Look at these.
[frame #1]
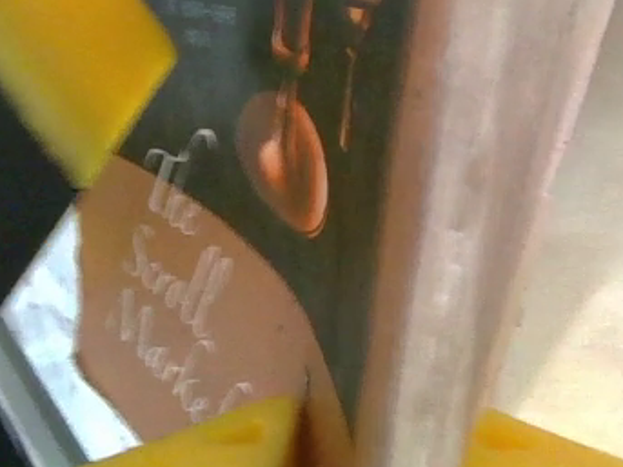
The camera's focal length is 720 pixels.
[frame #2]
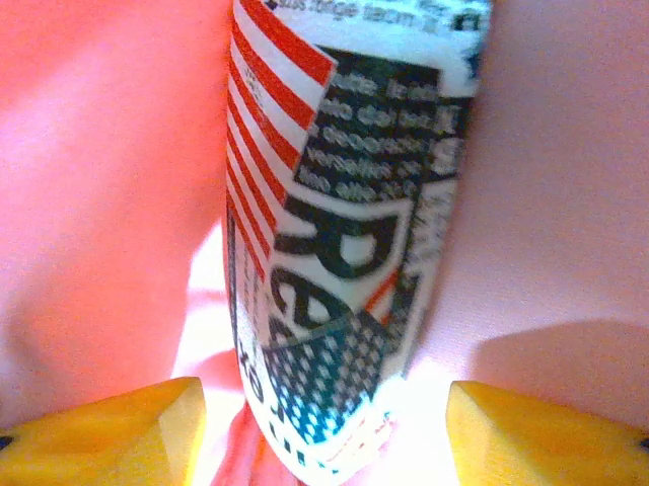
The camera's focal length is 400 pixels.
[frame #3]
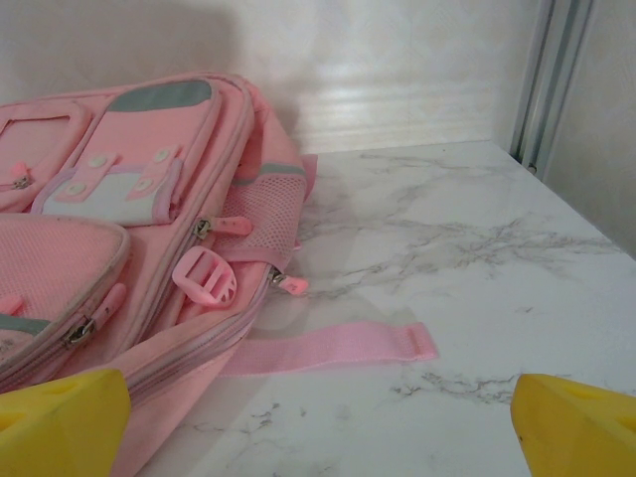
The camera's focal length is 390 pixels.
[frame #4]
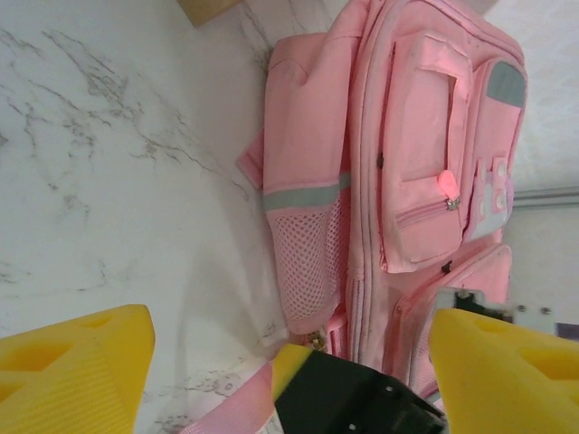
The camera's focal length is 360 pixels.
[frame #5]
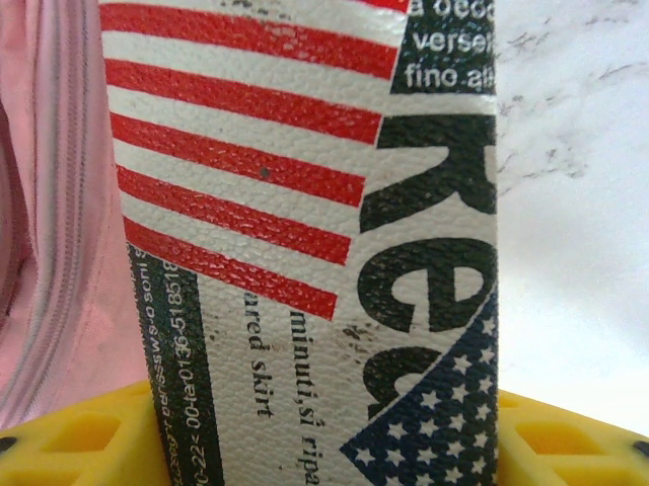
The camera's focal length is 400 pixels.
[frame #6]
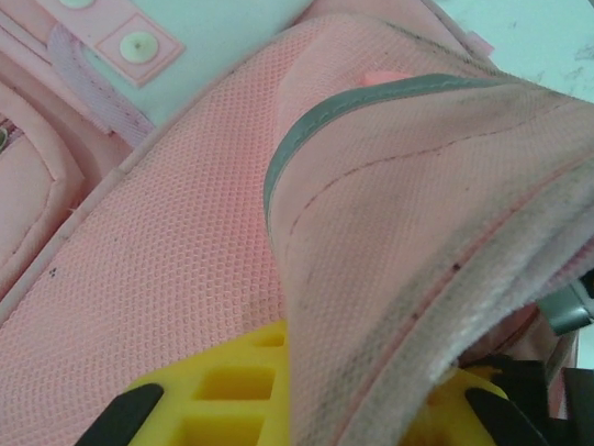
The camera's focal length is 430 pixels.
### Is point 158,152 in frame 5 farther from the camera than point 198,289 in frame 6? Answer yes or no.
no

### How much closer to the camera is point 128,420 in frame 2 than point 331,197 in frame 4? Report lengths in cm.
13.9 centimetres

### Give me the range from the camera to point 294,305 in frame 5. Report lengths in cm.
around 6.6 centimetres

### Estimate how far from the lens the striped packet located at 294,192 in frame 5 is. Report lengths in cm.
around 6.2 centimetres

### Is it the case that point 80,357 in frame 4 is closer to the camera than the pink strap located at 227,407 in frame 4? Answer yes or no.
yes

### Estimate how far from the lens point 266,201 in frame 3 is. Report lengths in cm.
around 29.0 centimetres

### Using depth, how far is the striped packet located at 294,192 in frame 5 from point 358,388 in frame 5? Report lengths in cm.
around 3.4 centimetres

